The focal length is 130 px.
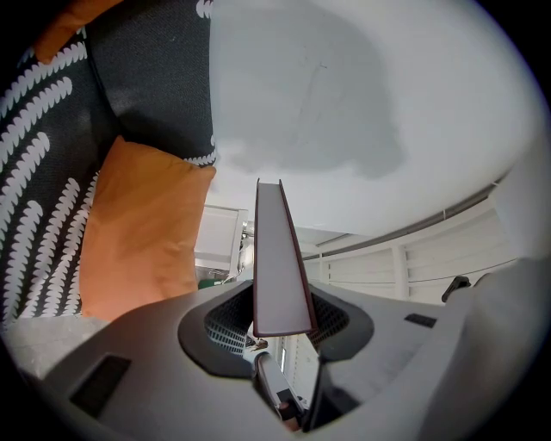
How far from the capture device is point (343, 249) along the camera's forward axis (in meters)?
2.56

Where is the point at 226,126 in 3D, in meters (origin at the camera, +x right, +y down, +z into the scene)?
(-0.183, -0.343, 0.407)

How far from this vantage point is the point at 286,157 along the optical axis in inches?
21.54

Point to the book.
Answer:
(280,257)

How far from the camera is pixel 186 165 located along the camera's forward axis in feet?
1.05

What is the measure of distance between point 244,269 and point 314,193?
88.5cm

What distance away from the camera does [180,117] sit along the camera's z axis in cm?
26.2

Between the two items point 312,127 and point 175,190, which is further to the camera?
point 312,127

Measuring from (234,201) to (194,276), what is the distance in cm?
67.1

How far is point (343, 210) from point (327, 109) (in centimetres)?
81.1

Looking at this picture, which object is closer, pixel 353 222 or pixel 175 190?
pixel 175 190

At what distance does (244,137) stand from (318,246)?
325.6 centimetres

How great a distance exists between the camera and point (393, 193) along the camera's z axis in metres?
0.71

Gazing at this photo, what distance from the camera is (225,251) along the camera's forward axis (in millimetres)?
918

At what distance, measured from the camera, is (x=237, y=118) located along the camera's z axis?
1.253 ft

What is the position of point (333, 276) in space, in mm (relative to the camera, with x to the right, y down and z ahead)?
(1403, 1437, 2860)

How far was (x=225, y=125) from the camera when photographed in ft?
1.32

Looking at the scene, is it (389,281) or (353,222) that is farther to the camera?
(389,281)
